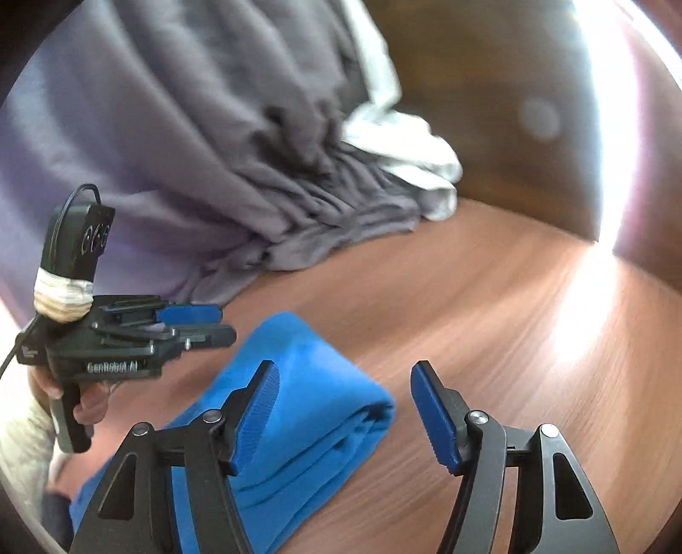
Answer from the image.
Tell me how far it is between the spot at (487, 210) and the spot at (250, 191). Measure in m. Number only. 0.306
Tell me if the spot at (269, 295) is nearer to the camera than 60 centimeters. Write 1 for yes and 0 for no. 1
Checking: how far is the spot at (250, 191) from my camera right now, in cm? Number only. 26.5
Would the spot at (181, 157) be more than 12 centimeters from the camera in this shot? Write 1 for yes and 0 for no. 1
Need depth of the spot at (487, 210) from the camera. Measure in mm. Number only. 312
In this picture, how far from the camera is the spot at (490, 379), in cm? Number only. 16.6
